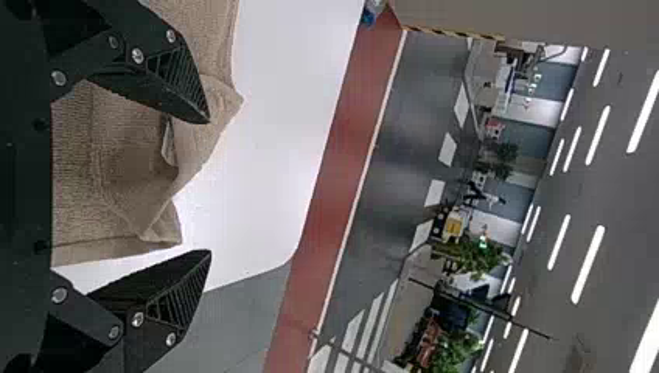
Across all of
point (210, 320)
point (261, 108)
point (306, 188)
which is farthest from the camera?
point (210, 320)

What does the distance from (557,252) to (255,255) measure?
839.2cm

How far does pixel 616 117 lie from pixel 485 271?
422.7 centimetres

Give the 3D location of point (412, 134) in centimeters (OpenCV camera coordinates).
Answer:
(98.4, -64.0, 425.7)

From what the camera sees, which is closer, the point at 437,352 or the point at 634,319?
the point at 634,319

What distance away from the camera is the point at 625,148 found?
5.32 meters

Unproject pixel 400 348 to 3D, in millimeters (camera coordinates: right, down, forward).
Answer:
(1745, 4360, 8935)

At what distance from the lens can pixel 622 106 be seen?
6176 mm

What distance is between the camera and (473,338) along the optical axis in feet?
38.78

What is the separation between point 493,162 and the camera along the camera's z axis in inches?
544.11

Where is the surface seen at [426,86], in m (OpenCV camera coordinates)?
(1.134, -1.219, 4.149)

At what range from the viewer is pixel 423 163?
5330 mm

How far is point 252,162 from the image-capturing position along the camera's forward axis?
14.83 inches

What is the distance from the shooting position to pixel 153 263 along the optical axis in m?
0.30

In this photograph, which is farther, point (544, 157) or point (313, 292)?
point (544, 157)

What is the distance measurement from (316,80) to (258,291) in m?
1.81

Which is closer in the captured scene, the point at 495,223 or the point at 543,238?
the point at 543,238

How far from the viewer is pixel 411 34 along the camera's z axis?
3174mm

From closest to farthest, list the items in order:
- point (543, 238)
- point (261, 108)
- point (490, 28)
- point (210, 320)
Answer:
point (261, 108) → point (210, 320) → point (490, 28) → point (543, 238)

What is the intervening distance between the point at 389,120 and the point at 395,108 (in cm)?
15.6

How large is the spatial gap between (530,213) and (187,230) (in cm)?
1417.5

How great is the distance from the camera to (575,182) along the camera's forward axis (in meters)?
7.68

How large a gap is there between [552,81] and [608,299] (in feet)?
35.72
